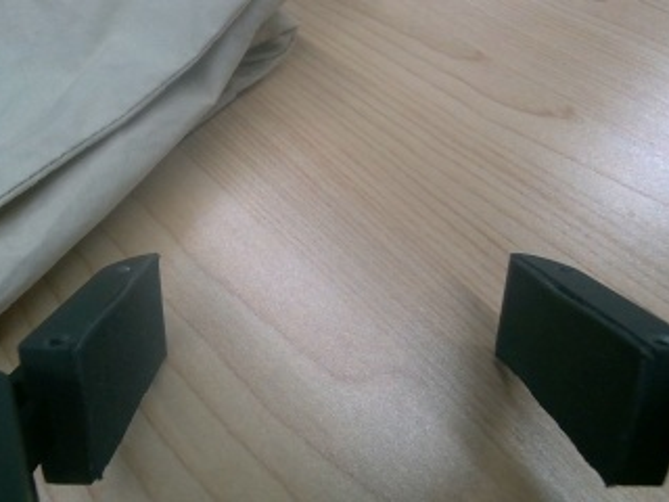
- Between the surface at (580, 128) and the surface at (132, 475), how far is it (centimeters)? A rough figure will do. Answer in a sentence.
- The 3D distance between the surface at (132, 475) and the surface at (580, 128) comes to 15 cm.
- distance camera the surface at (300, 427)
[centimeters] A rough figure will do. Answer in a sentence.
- The z-distance from the camera to the surface at (300, 427) is 9 cm.
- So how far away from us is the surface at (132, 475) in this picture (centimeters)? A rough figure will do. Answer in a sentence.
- The surface at (132, 475) sits 9 cm from the camera.
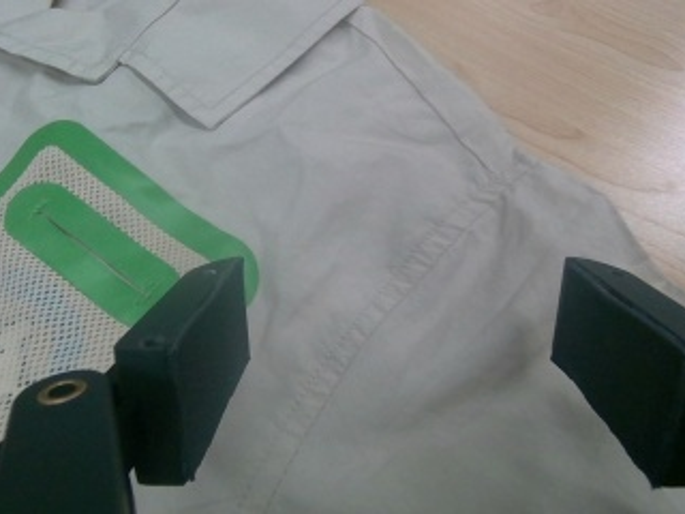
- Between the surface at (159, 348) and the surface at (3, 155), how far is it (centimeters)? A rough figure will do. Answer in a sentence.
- The 3D distance between the surface at (3, 155) and the surface at (159, 348) comes to 13 cm.
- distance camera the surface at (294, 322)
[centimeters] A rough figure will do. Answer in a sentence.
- The z-distance from the camera to the surface at (294, 322) is 12 cm.
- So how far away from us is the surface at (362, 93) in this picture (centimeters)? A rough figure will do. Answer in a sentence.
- The surface at (362, 93) sits 16 cm from the camera.
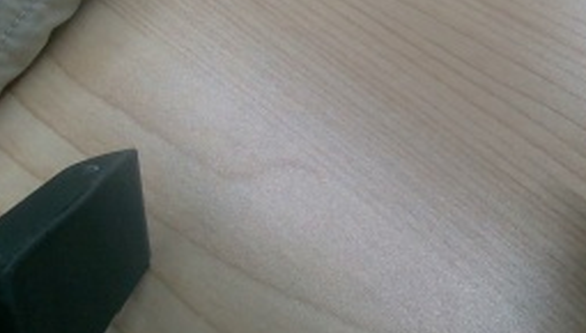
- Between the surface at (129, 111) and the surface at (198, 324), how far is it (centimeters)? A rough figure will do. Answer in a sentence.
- The 3D distance between the surface at (198, 324) and the surface at (129, 111) comes to 5 cm.
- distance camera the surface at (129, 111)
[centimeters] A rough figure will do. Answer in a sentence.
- The z-distance from the camera to the surface at (129, 111) is 11 cm.
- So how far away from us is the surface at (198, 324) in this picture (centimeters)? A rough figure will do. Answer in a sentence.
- The surface at (198, 324) sits 9 cm from the camera.
